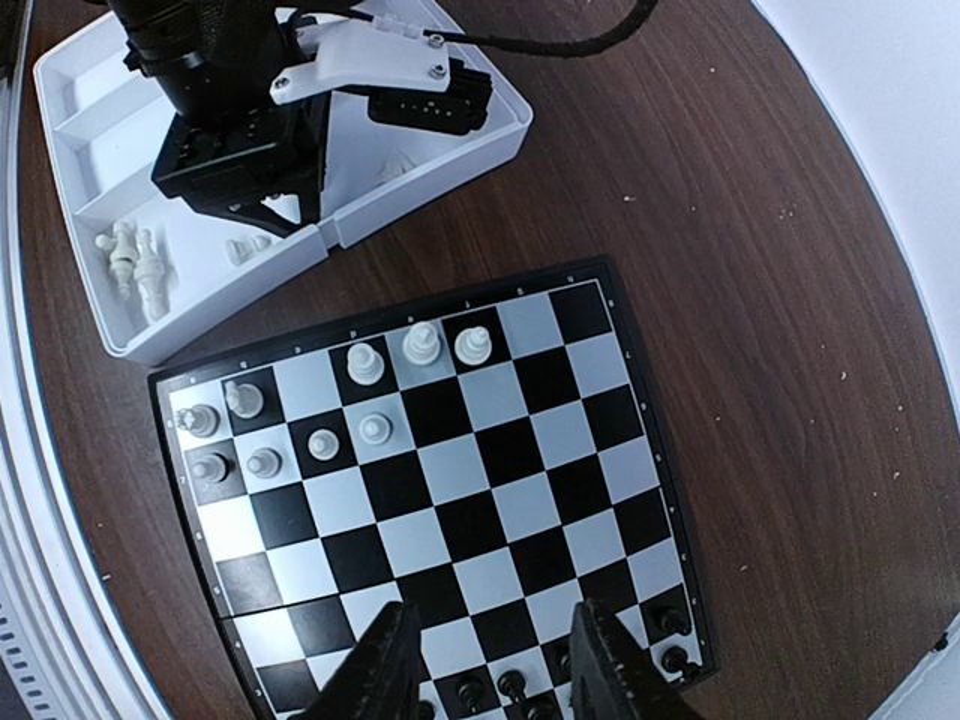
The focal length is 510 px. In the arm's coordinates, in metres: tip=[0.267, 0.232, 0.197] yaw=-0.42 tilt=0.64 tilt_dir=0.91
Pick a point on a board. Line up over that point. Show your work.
Board: at (518, 495)
Spot straight below the gripper: (438, 526)
Error right in the picture ≈ 0.043 m
Error up in the picture ≈ 0.015 m
Picture right, in the arm's axes = (cos(yaw), sin(yaw)) = (cos(-0.42), sin(-0.42)) = (0.913, -0.408)
Picture up, in the arm's axes = (-sin(yaw), cos(yaw)) = (0.408, 0.913)
Move = error right × picture right + error up × picture up = 0.043 × (0.913, -0.408) + 0.015 × (0.408, 0.913) = (0.045, -0.004) m
New position = tip + move = (0.267, 0.232) + (0.045, -0.004) = (0.312, 0.228) m
Distance to move = √(0.045² + (-0.004)²) = 0.045 m
Lined up before moving (within 0.02 m)? 0.045 ≥ 0.02, so no
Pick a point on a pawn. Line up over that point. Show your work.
Pawn: at (245, 398)
Spot straight below the gripper: (438, 526)
Error right in the picture ≈ -0.101 m
Error up in the picture ≈ 0.063 m
Picture right, in the arm's axes = (cos(yaw), sin(yaw)) = (cos(-0.42), sin(-0.42)) = (0.913, -0.408)
Picture up, in the arm's axes = (-sin(yaw), cos(yaw)) = (0.408, 0.913)
Move = error right × picture right + error up × picture up = -0.101 × (0.913, -0.408) + 0.063 × (0.408, 0.913) = (-0.067, 0.099) m
New position = tip + move = (0.267, 0.232) + (-0.067, 0.099) = (0.200, 0.331) m
Distance to move = √((-0.067)² + 0.099²) = 0.120 m
Lined up before moving (within 0.02 m)? 0.120 ≥ 0.02, so no
